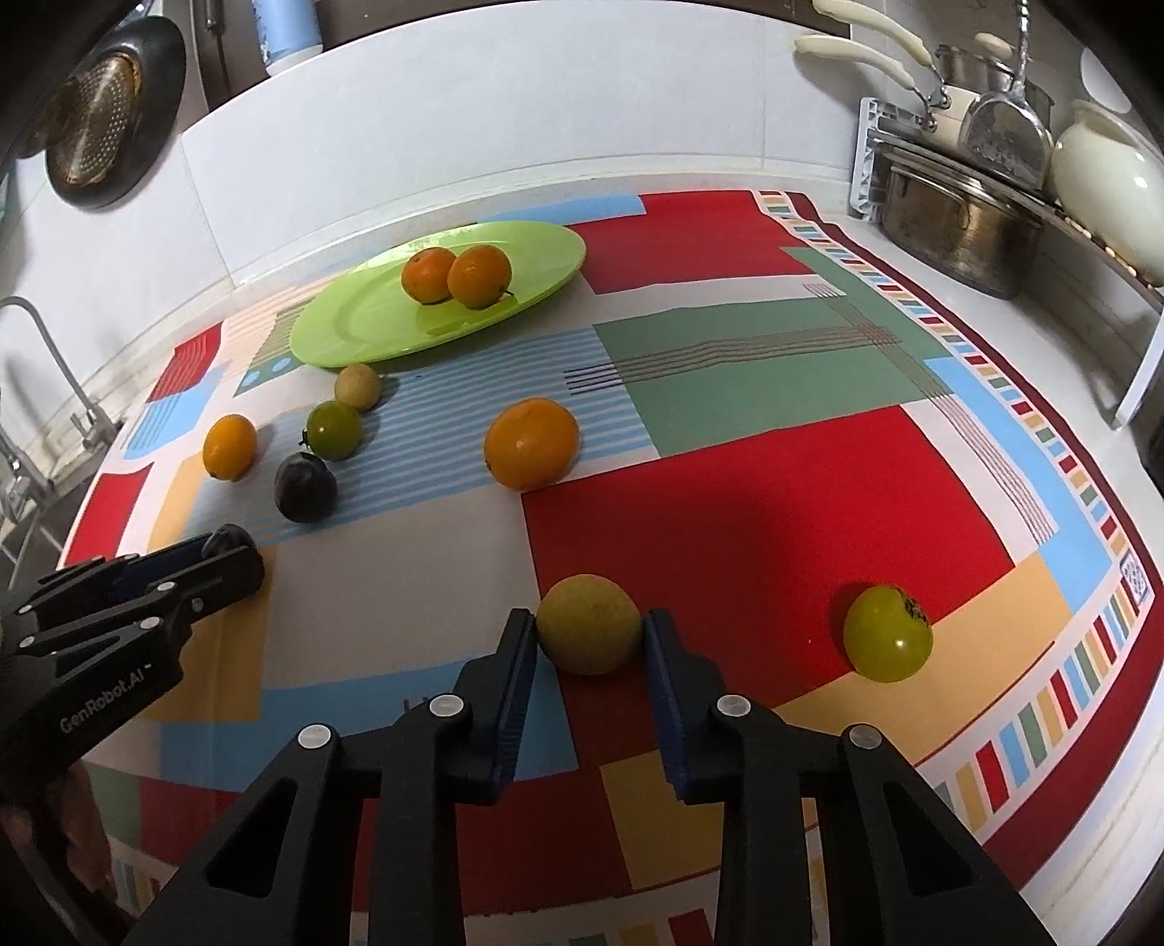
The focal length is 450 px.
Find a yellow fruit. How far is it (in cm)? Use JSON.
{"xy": [590, 623], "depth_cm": 10.9}
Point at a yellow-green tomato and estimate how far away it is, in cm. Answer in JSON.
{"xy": [888, 632], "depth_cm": 9.8}
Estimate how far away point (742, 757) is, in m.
0.062
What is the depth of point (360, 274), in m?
0.311
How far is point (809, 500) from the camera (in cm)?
15.4
